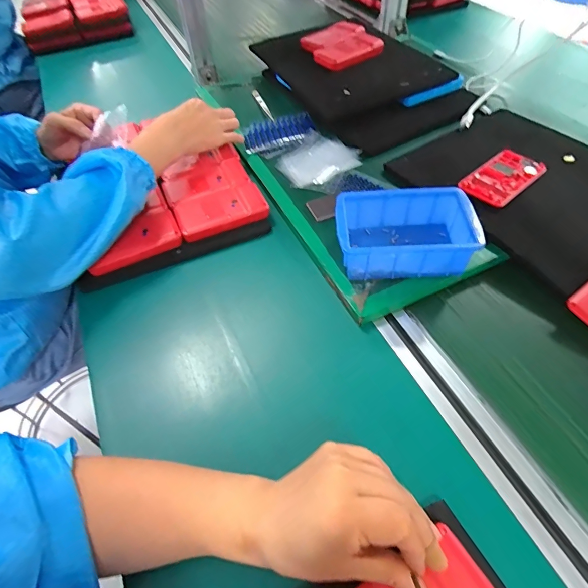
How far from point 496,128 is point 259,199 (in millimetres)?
394

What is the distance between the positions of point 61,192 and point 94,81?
2.522 feet

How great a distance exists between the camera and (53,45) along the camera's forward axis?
3.140 ft

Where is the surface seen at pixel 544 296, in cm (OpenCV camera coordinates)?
(28.4, 0.3, 44.2)

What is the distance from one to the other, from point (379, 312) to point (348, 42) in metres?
0.569

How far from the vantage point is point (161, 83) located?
1.145 meters

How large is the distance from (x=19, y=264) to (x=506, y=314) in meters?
0.532

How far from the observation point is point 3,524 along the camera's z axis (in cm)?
24.2

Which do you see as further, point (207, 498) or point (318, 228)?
point (318, 228)

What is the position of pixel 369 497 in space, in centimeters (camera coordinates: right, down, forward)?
(4.4, 11.9, 22.9)

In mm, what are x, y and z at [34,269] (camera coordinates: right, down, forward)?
(-280, -27, 420)

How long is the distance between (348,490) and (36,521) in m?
0.201

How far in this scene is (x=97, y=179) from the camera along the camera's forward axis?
0.456 meters

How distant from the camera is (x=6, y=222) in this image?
1.290ft

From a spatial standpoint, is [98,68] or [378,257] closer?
[378,257]

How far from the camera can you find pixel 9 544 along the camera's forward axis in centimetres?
23.6

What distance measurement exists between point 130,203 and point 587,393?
1.738ft

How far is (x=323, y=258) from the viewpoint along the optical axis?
18.55 inches

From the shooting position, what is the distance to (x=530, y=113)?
2.298 ft

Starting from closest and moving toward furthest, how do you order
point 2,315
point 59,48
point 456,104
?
point 2,315 → point 456,104 → point 59,48

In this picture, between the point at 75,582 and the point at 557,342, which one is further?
the point at 557,342

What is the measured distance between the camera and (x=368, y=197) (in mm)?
461

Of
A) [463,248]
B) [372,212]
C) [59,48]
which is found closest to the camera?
[463,248]
